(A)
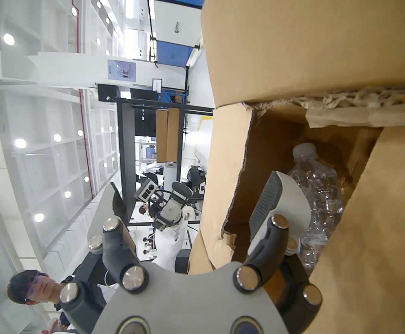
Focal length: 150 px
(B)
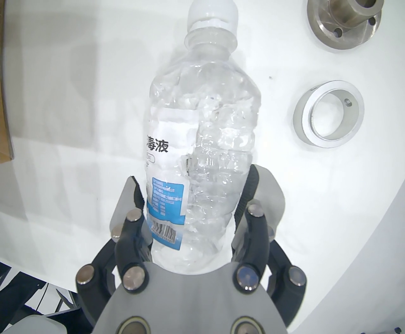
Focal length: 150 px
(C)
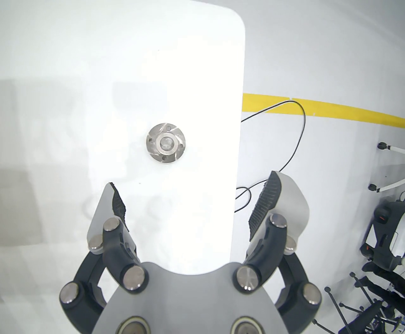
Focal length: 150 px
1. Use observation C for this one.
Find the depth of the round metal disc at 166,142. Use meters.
Around 0.219 m
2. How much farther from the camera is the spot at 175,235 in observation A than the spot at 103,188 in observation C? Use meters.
0.324 m
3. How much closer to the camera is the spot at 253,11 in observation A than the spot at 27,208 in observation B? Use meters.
0.083 m
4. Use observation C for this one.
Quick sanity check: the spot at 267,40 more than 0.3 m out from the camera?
Yes
